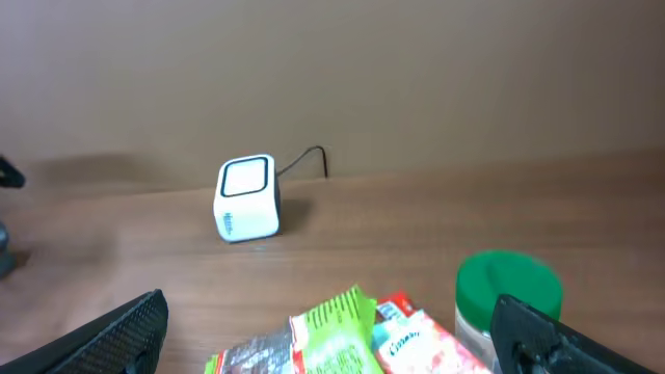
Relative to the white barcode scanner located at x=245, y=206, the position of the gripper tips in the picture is lower.
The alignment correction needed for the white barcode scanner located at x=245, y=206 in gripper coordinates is 0.119 metres left and 0.150 metres down.
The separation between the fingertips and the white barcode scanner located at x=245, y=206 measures 0.394 metres.
